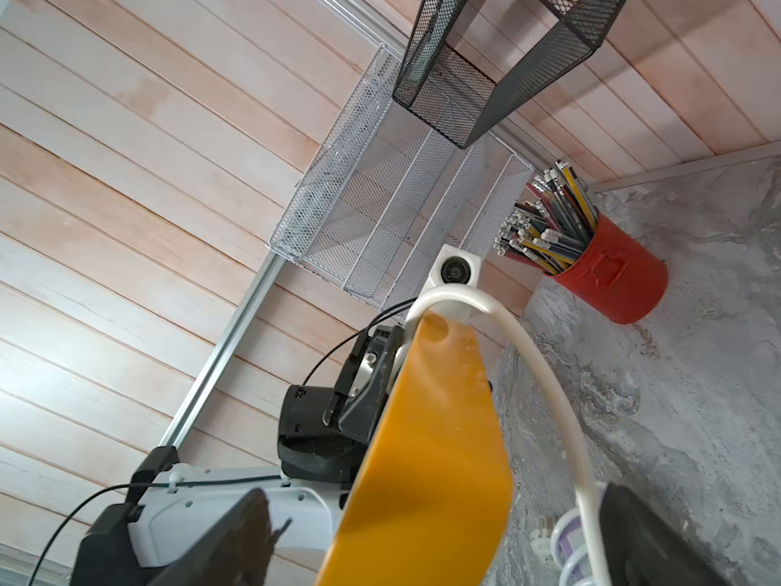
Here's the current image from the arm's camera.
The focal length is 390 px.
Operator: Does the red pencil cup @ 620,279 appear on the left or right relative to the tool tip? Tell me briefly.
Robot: In this image, the red pencil cup @ 620,279 sits on the gripper's right.
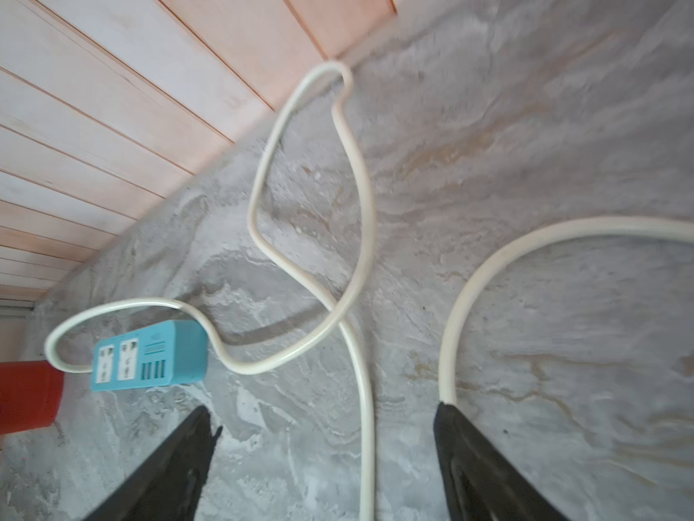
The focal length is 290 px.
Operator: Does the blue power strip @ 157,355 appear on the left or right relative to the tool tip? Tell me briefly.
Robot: In this image, the blue power strip @ 157,355 sits on the gripper's left.
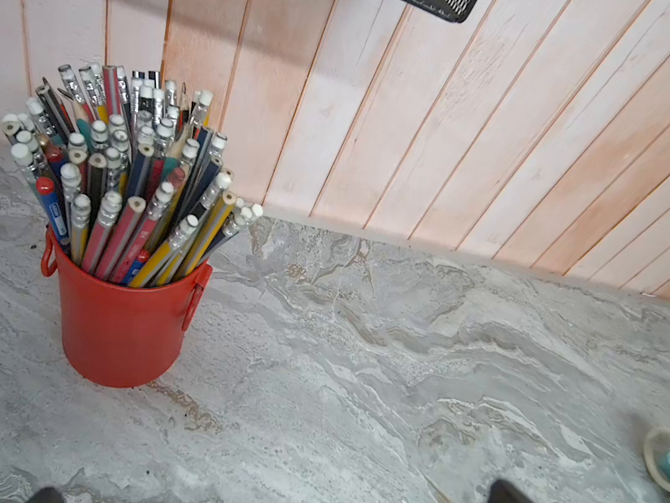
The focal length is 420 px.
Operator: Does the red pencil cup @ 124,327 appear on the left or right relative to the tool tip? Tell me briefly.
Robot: In this image, the red pencil cup @ 124,327 sits on the gripper's left.
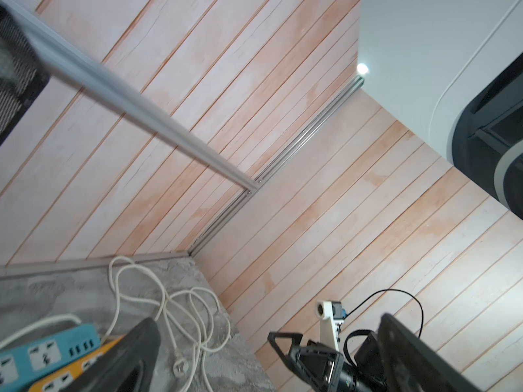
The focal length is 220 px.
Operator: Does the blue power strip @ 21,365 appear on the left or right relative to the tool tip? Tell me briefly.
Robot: In this image, the blue power strip @ 21,365 sits on the gripper's left.
